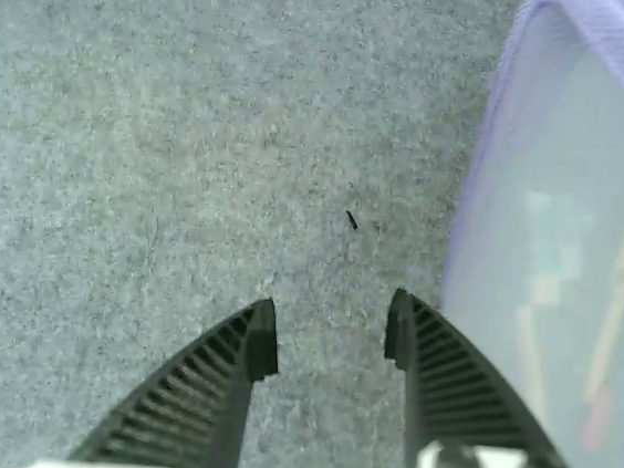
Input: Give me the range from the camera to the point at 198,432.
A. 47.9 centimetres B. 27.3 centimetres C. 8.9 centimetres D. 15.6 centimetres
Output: C. 8.9 centimetres
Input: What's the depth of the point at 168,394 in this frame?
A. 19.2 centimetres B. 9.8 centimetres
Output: B. 9.8 centimetres
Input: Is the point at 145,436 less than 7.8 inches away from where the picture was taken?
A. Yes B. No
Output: A. Yes
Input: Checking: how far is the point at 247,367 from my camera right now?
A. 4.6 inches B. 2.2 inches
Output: A. 4.6 inches
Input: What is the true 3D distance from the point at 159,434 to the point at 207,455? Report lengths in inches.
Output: 0.4 inches.
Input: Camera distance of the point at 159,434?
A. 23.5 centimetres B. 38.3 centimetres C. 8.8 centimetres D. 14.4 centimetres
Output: C. 8.8 centimetres
